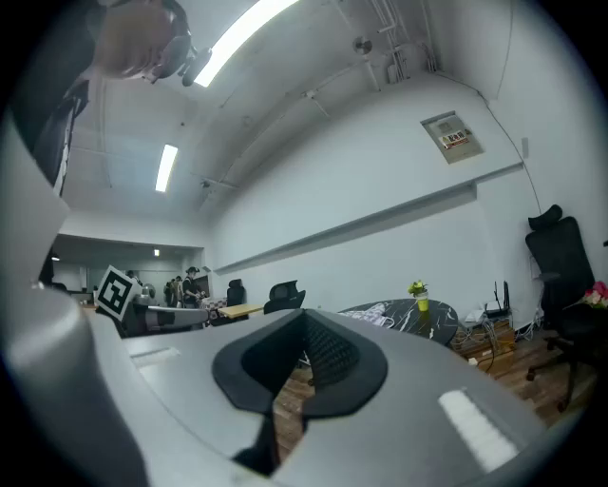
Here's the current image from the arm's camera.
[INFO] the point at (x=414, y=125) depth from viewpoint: 1.01 meters
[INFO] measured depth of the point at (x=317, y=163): 1.67 meters
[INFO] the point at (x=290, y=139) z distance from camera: 2.02 meters
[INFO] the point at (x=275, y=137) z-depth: 1.94 meters
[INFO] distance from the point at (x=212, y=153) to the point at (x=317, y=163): 1.96 meters
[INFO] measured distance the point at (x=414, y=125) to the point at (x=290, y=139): 1.75 meters
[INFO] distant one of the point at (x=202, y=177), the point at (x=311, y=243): The point at (x=202, y=177)
